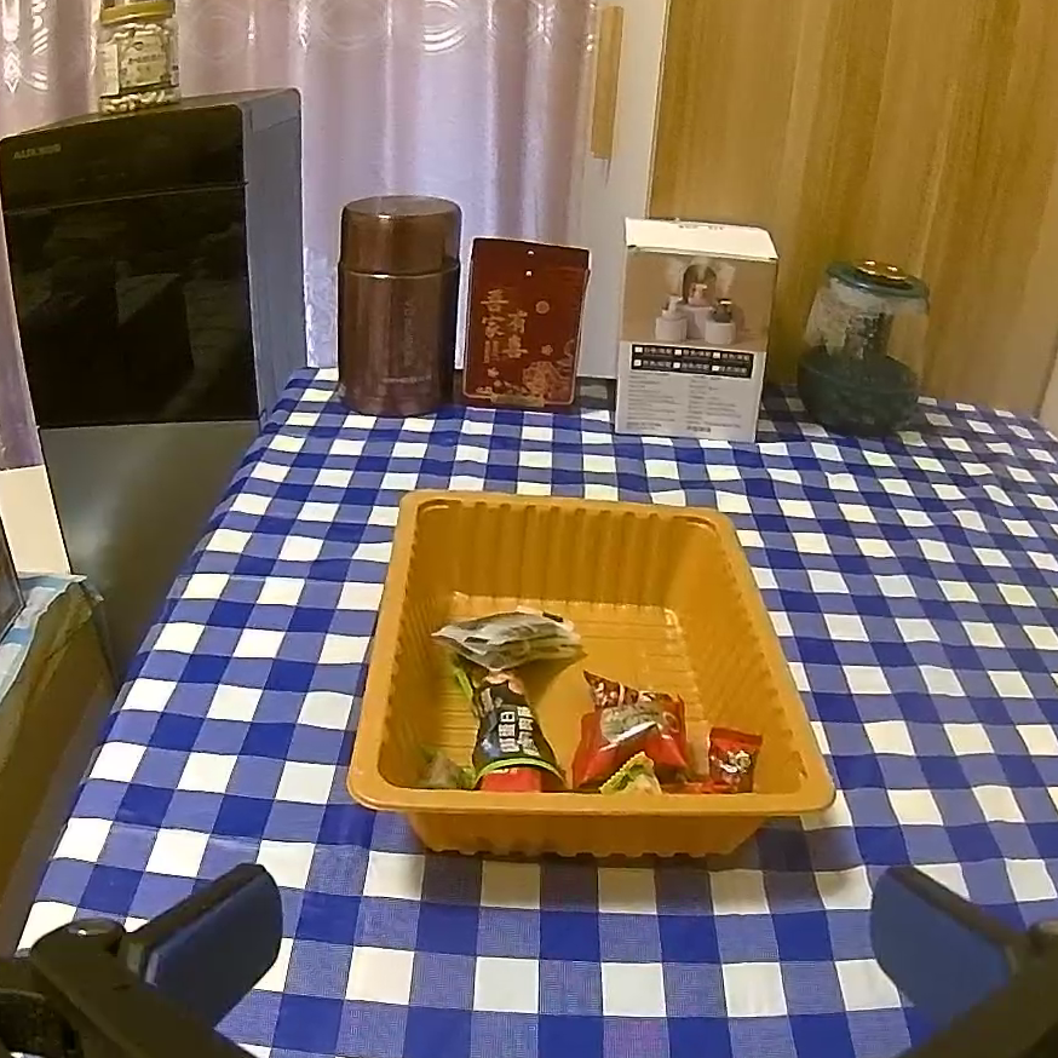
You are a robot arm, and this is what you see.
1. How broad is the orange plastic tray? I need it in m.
0.22 m
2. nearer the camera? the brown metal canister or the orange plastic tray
the orange plastic tray
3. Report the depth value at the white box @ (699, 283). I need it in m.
0.73 m
